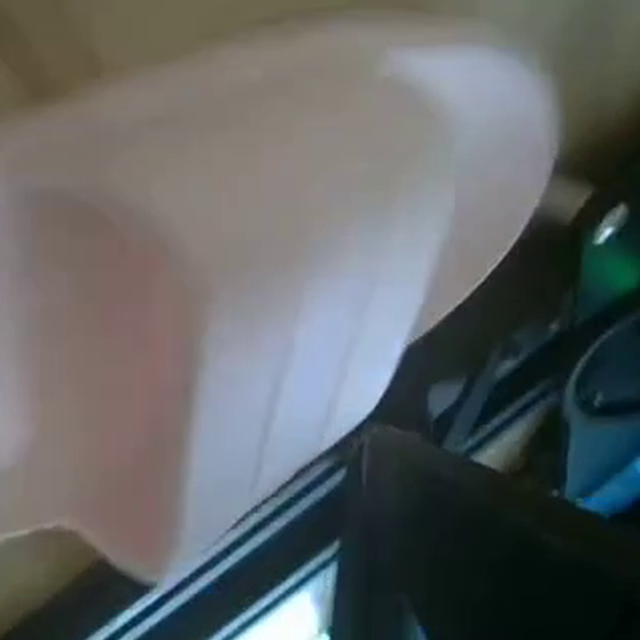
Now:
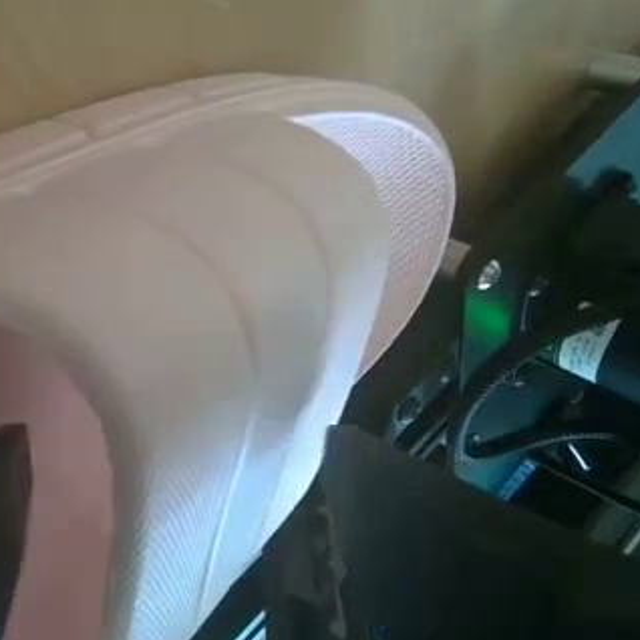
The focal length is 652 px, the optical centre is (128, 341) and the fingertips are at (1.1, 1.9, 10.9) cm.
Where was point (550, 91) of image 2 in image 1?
out of view
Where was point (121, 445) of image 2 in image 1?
[198, 314]
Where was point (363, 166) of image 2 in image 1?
[455, 114]
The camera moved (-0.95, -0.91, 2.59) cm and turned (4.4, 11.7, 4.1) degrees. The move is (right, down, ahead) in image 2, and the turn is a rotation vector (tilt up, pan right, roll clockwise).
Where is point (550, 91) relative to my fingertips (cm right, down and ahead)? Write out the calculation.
Match in image 1: out of view, so can't triangulate
Depth ≈ 22.3 cm
Right of the camera ≈ 14.7 cm
Down from the camera ≈ -8.7 cm
Offset = (right, down, depth) - fingertips = (14.7, -8.7, 22.3) - (1.1, 1.9, 10.9) = (13.6, -10.6, 11.4) cm
Between the fingers? no
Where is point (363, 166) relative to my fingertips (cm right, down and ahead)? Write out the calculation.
Match in image 1: (455, 114)
Lens distortion: small
With the camera's turn undone = (455, 114) rotated by (-4.4, -11.7, -4.1) degrees = (283, 167)
Parallax in x = 283 - 363 = -80 px
Pixels from centre = 283 - 128 = 155 px
Depth = (focal length * move right - pixels from centre * move ahead) / parallax = (652 * (-0.95) - 155 * 2.59) / (-80) = (-619.4 - 401.45) / (-80) = -1020.85 / (-80) = 12.8 cm
Right of the camera = (x - centre x) * depth / focal length = (363 - 128) * 12.8 / 652 = 4.6 cm
Down from the camera = (y - centre y) * depth / focal length = (166 - 341) * 12.8 / 652 = -3.4 cm
Offset = (right, down, depth) - fingertips = (4.6, -3.4, 12.8) - (1.1, 1.9, 10.9) = (3.5, -5.3, 1.9) cm
Between the fingers? no
